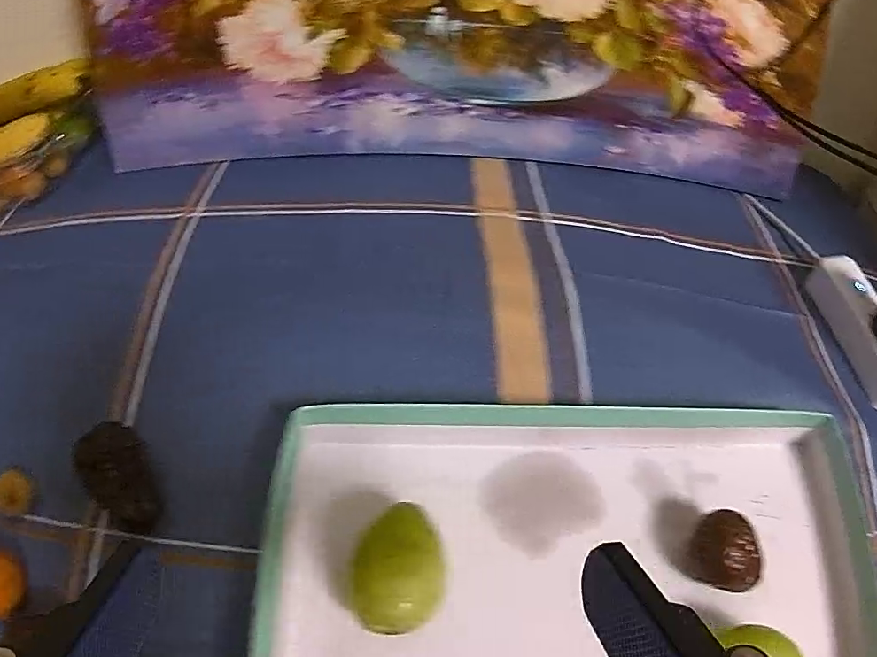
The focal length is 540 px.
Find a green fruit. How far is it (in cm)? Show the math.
Location: (397, 569)
Opposite edges: (352, 568), (445, 568)
Size in pixels = 445 − 352 = 93 px
True size ≈ 3.5 cm
Distance from the camera = focal length × true size ÷ size in pixels = 540 × 3.5 ÷ 93 = 20.3 cm
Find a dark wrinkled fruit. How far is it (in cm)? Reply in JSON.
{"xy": [726, 557], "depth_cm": 19.4}
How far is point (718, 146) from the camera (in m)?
0.34
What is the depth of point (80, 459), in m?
0.23
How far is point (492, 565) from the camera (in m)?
0.23
